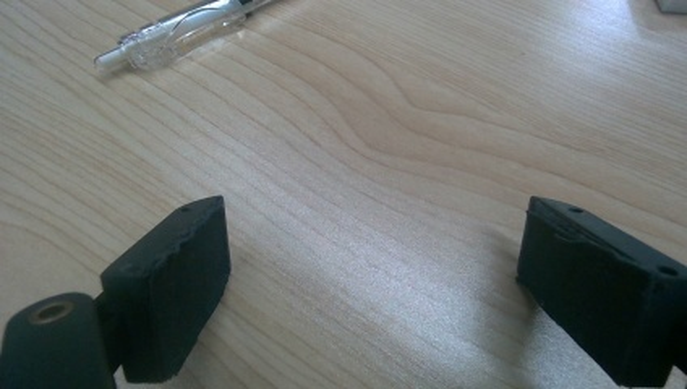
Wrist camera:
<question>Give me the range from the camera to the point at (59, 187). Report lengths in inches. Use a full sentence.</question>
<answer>From the viewpoint of this photo, the point at (59, 187) is 5 in away.</answer>
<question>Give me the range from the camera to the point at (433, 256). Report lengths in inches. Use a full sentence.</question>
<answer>From the viewpoint of this photo, the point at (433, 256) is 4 in away.</answer>
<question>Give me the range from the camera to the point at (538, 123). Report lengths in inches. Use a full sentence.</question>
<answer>From the viewpoint of this photo, the point at (538, 123) is 5 in away.</answer>
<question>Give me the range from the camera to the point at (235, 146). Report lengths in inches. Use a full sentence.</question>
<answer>From the viewpoint of this photo, the point at (235, 146) is 5 in away.</answer>
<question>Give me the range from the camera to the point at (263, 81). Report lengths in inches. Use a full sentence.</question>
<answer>From the viewpoint of this photo, the point at (263, 81) is 5 in away.</answer>
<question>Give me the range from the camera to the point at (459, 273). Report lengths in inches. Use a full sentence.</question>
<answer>From the viewpoint of this photo, the point at (459, 273) is 4 in away.</answer>
